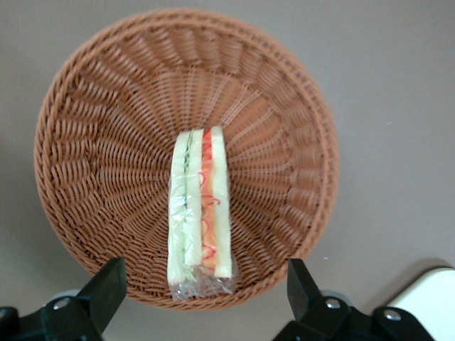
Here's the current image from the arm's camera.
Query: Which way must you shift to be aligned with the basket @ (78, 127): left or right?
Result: Left for the basket @ (78, 127).
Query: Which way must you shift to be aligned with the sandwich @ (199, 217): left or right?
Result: Left for the sandwich @ (199, 217).
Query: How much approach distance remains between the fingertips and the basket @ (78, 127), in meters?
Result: Close to 0.131 m.
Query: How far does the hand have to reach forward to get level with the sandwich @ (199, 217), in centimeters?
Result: 6.6 cm from the fingertips.
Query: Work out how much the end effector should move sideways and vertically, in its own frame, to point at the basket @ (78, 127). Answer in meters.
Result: Move the gripper 0.140 m to the left and 0.079 m up.
